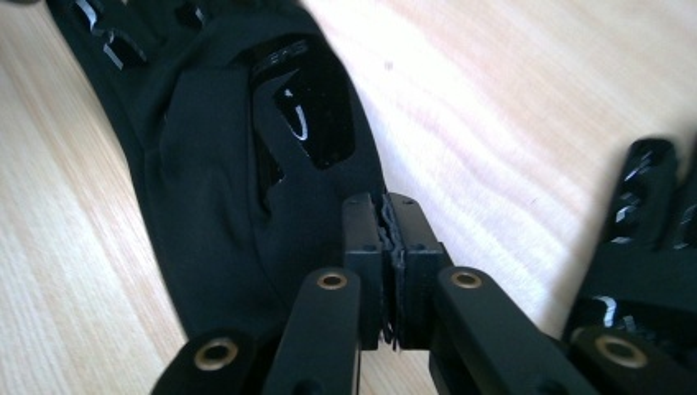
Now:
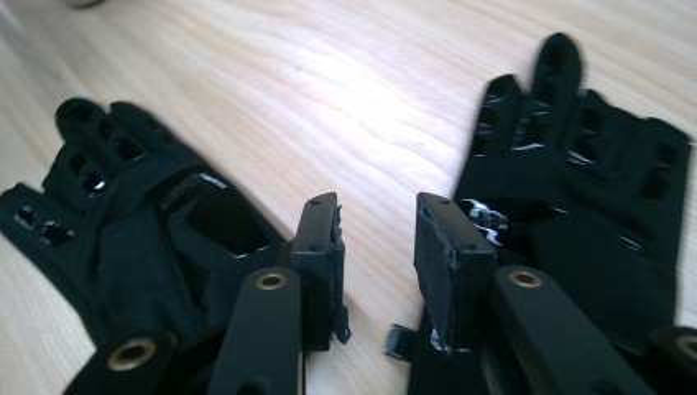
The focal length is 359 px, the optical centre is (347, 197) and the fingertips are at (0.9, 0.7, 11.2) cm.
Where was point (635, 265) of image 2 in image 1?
out of view
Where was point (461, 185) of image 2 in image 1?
[590, 273]
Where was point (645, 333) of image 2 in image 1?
out of view
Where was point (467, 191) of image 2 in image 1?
[599, 284]
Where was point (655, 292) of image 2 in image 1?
out of view
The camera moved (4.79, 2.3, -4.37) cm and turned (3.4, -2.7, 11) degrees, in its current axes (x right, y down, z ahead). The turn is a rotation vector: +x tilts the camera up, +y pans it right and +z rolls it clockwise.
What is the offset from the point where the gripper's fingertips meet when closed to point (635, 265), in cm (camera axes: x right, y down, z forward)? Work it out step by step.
Same point in image 1: out of view, so can't triangulate
Depth ≈ 14.4 cm
Right of the camera ≈ 11.7 cm
Down from the camera ≈ 2.8 cm
From the fingertips = (right, down, depth) − fingertips = (11.7, 2.8, 14.4) − (0.9, 0.7, 11.2) = (10.8, 2.1, 3.2) cm
Between the fingers? no
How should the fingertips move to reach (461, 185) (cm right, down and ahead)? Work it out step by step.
Same point in image 1: (590, 273)
Lens distortion: small
With the camera's turn undone = (590, 273) rotated by (-3.4, 2.7, -11) degrees = (631, 247)
Shift in x = 631 − 461 = 170 px
Pixels from centre = 631 − 347 = 284 px
Depth = (focal length × move right − pixels from centre × move ahead) / shift = (359 × 4.79 − 284 × (-4.37)) / 170 = (1719.61 − (-1241.08)) / 170 = 2960.69 / 170 = 17.4 cm
Right of the camera = (x − centre x) × depth / focal length = (461 − 347) × 17.4 / 359 = 5.5 cm
Down from the camera = (y − centre y) × depth / focal length = (185 − 197) × 17.4 / 359 = -0.6 cm
From the fingertips = (right, down, depth) − fingertips = (5.5, -0.6, 17.4) − (0.9, 0.7, 11.2) = (4.6, -1.3, 6.2) cm
Between the fingers? no
